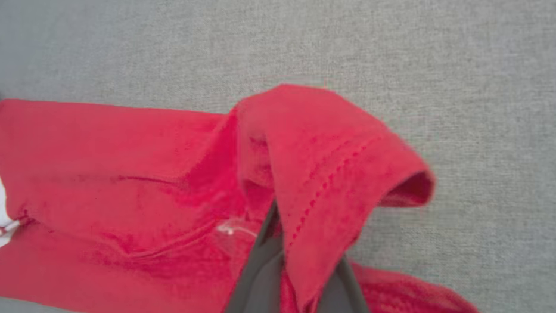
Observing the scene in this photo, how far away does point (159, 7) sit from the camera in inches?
9.25

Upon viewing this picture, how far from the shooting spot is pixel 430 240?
13.6 centimetres

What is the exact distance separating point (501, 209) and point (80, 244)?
25.3 cm

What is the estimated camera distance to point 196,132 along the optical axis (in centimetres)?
18.7

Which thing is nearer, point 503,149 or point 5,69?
point 503,149

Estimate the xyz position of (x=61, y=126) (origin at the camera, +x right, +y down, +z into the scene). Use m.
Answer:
(-0.165, -0.023, 0.225)

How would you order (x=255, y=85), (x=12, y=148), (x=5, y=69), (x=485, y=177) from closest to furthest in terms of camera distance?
(x=485, y=177) < (x=255, y=85) < (x=12, y=148) < (x=5, y=69)

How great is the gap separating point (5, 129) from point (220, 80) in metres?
0.198

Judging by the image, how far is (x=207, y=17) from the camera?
0.703ft

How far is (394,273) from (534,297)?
0.059 meters

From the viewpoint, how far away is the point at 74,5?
0.920ft

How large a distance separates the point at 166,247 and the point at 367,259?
116 millimetres

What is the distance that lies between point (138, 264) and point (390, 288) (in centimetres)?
15.0

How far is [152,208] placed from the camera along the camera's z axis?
18.2 cm

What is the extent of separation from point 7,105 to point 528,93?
1.226 feet

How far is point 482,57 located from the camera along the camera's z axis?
147mm

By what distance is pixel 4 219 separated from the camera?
0.216 m

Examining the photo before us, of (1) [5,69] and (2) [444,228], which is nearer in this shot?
(2) [444,228]

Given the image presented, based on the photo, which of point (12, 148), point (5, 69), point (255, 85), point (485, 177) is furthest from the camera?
point (5, 69)

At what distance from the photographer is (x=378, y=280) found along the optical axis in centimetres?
13.4

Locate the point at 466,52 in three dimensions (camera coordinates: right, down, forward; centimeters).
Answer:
(9.8, -5.4, 15.1)

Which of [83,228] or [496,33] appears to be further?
[83,228]

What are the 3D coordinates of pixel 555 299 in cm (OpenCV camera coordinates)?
(12.0, 6.1, 11.5)
